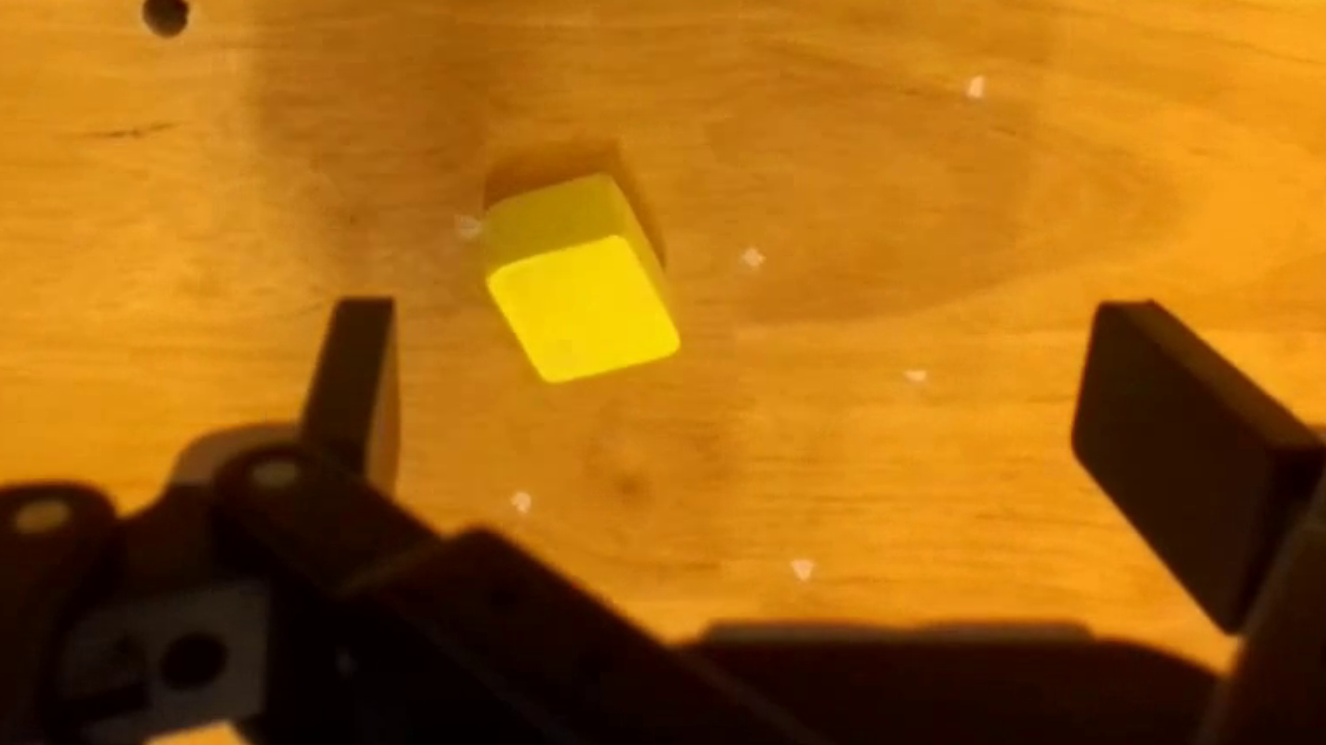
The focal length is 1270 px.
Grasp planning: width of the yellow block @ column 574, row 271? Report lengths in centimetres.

3.3

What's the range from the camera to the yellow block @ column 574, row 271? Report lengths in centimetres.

24.8

